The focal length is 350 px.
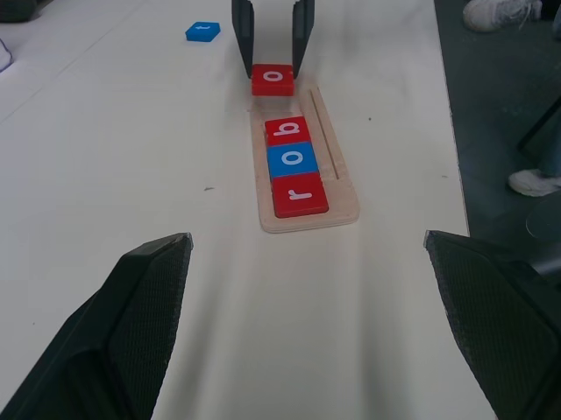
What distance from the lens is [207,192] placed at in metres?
0.229

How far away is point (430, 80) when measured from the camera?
11.36 inches

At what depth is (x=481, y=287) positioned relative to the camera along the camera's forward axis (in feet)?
0.250

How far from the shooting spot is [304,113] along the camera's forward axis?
272 mm

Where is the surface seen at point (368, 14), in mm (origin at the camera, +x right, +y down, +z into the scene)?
(98, -221, 382)

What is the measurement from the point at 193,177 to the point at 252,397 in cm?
14.6

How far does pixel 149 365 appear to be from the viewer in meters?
0.073

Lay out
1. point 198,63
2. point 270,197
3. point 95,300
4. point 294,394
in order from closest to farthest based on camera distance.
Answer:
point 95,300, point 294,394, point 270,197, point 198,63

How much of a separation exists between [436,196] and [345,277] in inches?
3.17

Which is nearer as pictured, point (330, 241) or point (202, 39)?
point (330, 241)

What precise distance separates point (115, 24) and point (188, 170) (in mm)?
307

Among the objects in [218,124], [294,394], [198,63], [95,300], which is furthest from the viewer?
[198,63]

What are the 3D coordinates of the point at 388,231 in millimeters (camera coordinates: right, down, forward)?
(61, 11, 197)

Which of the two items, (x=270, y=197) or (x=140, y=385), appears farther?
(x=270, y=197)

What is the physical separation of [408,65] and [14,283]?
13.16 inches

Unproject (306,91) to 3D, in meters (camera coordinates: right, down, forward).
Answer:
(0.022, -0.102, 0.292)

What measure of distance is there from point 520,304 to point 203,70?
0.330 m

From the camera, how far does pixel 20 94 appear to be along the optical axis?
1.089ft

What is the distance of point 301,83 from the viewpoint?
30.0cm

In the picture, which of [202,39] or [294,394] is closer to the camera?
[294,394]

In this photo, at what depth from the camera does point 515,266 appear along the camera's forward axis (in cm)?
7.1

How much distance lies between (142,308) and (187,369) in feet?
0.334

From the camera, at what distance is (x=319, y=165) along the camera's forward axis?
0.232m
